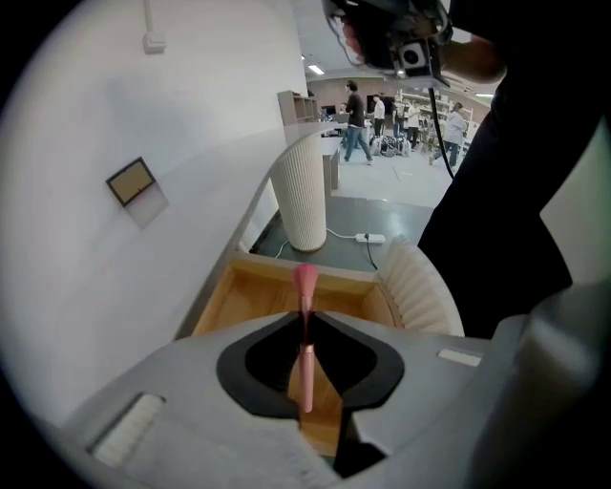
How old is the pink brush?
The photo cannot show its age.
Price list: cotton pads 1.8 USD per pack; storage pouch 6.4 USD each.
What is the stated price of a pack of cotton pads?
1.8 USD
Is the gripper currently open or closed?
The gripper is closed, with its black fingers holding a pink brush.
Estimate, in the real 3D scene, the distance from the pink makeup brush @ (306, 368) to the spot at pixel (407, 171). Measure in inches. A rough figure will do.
Around 129 in.
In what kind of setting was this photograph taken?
It was taken in a large indoor room with white walls, where several people are visible in the background.
